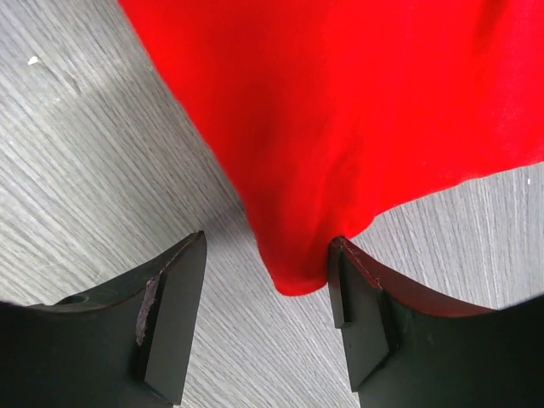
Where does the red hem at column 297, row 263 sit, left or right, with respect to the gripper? Right
